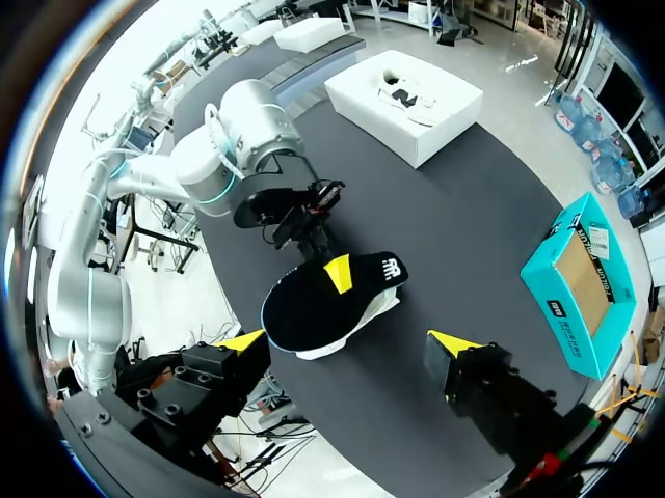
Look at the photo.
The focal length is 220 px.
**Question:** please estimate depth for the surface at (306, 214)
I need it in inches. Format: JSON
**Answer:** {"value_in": 9.3}

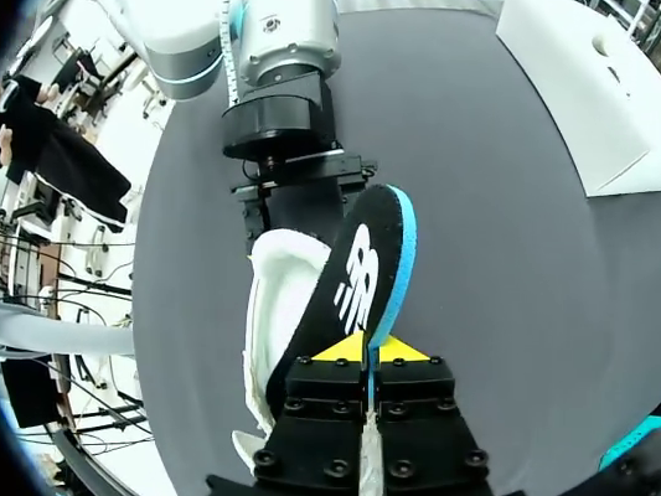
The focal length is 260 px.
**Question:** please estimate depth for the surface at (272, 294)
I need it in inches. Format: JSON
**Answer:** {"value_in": 7.1}

